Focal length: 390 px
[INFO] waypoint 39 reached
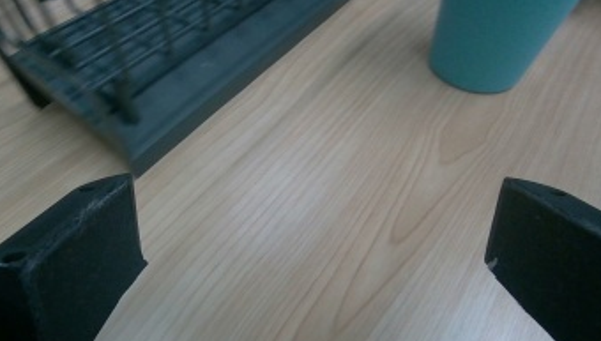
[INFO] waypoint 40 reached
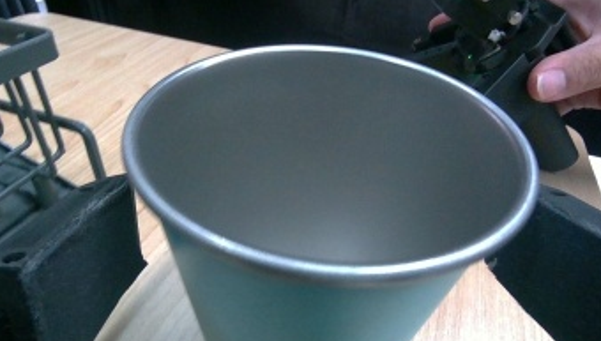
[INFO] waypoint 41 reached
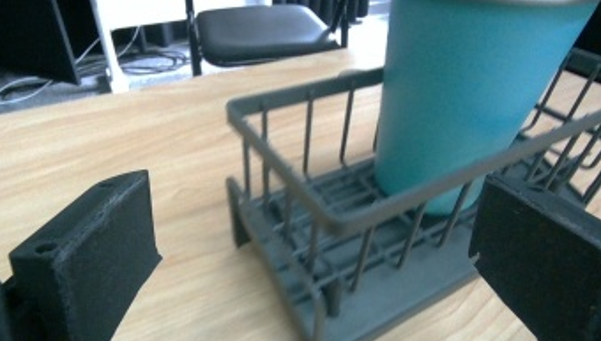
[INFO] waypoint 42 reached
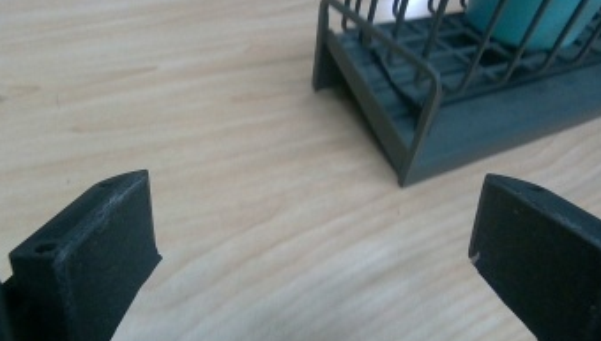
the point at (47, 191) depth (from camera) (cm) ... 17.0
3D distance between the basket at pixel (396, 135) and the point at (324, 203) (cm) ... 4.9
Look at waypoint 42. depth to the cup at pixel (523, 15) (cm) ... 19.9
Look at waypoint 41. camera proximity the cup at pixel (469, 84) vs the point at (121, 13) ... cup at pixel (469, 84)
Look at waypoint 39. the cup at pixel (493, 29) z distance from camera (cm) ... 21.2
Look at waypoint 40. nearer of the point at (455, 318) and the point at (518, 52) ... point at (455, 318)
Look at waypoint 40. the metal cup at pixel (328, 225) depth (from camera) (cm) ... 14.0
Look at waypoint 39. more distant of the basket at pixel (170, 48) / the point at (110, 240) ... basket at pixel (170, 48)
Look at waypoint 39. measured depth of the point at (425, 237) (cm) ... 18.1
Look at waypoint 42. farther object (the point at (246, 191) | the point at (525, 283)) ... point at (246, 191)
